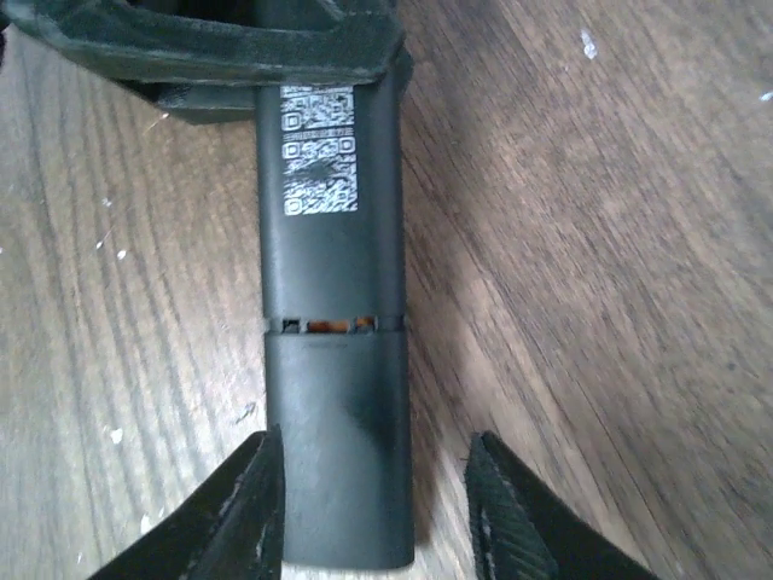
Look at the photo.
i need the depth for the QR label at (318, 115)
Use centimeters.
11.8 cm

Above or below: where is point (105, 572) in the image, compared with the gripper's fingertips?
below

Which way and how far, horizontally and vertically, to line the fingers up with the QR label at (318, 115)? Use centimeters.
1.9 cm left, then 6.1 cm up

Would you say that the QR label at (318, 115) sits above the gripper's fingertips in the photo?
yes

